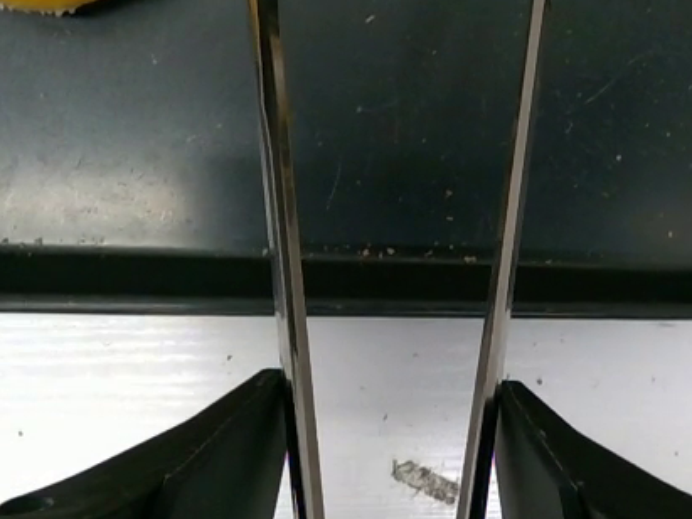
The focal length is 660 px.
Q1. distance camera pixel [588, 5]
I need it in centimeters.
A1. 23.0

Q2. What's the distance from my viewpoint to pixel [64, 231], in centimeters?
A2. 22.3

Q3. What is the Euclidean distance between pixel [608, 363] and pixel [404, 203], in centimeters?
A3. 10.6

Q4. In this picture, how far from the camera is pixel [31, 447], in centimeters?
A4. 23.3

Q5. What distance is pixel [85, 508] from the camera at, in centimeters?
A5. 7.5

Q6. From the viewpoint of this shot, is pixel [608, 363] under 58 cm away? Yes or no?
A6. yes

